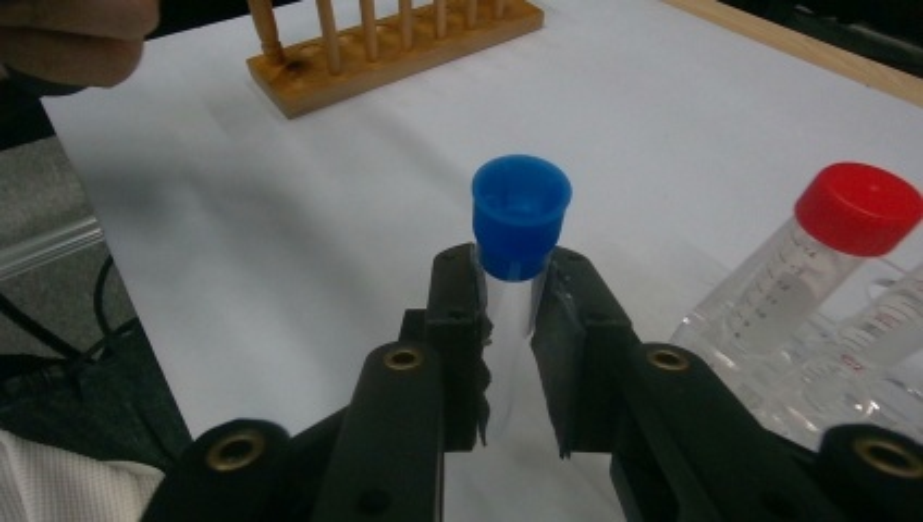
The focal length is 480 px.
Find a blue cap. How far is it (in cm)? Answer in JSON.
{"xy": [519, 212], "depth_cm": 6.9}
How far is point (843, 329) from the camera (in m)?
0.141
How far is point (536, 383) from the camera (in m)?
0.207
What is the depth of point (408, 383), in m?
0.065
